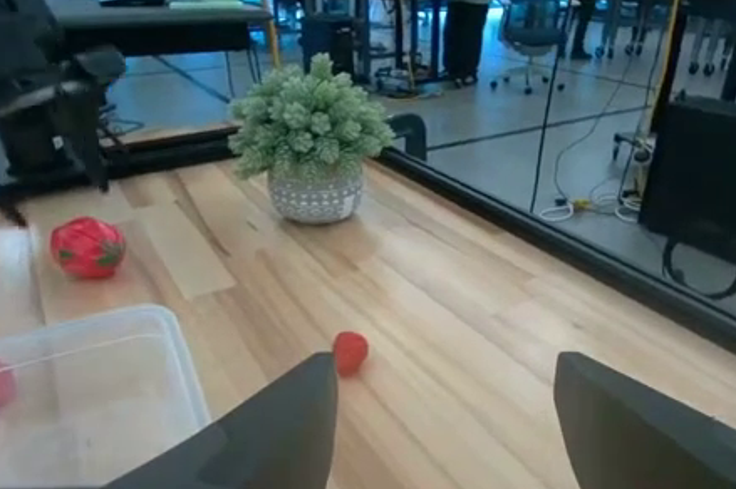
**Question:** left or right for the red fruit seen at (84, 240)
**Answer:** Left

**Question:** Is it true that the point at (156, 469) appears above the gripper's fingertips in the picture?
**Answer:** No

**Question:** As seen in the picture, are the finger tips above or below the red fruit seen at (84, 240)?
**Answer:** Below

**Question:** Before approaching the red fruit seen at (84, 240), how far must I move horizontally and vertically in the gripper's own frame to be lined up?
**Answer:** Left 10.3 inches, then down 2.6 inches

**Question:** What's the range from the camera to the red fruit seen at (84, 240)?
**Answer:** 16.7 inches

